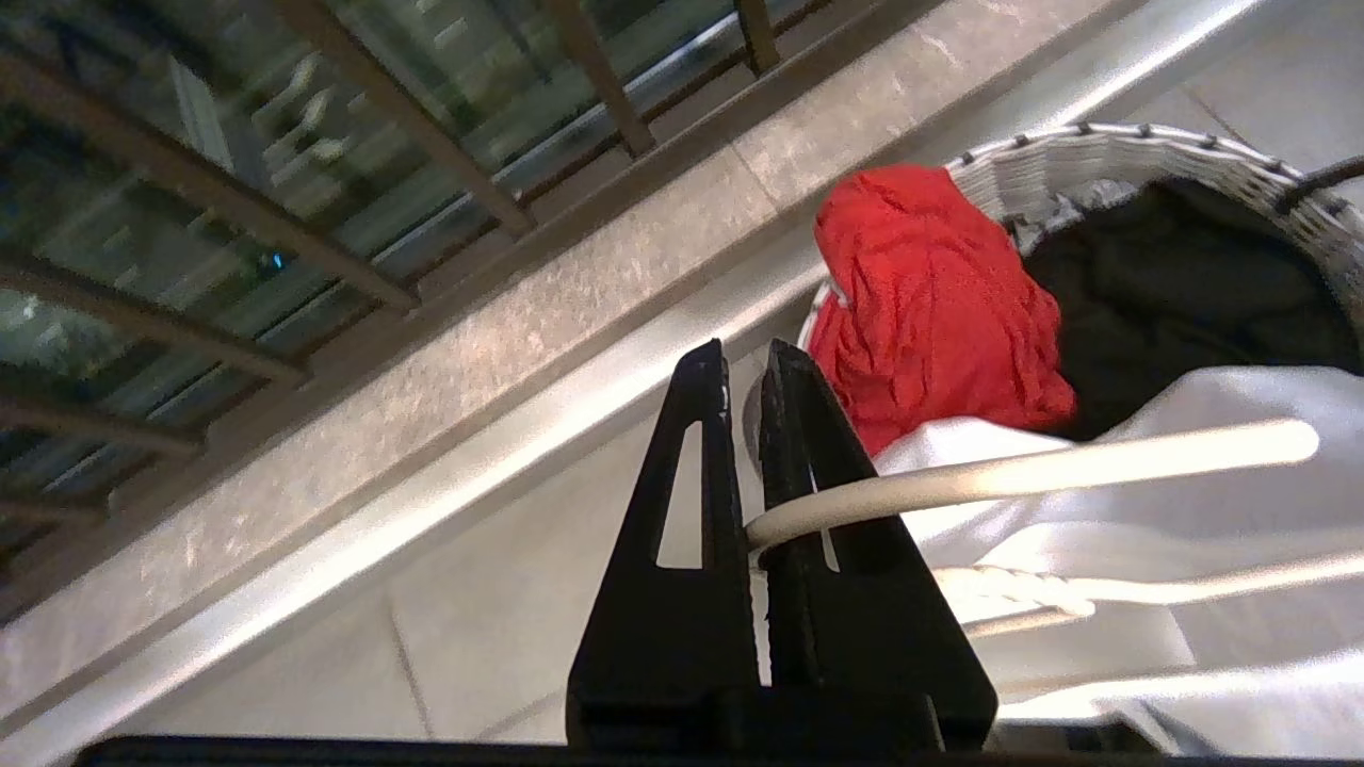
The width of the red cloth at 935,349 is 15.4 cm.
